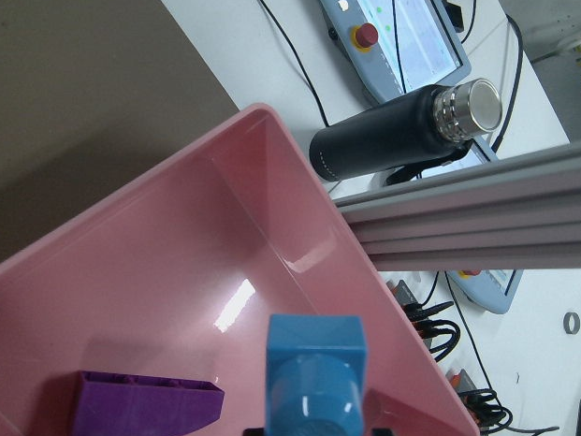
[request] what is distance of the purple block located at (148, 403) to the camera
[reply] 28.5 centimetres.
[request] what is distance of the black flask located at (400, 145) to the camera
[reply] 43.2 centimetres.
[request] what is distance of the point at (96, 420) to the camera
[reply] 26.8 centimetres.
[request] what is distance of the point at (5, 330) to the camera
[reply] 27.4 centimetres.
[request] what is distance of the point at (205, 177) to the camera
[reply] 35.6 centimetres.
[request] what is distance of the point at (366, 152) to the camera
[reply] 47.3 centimetres.
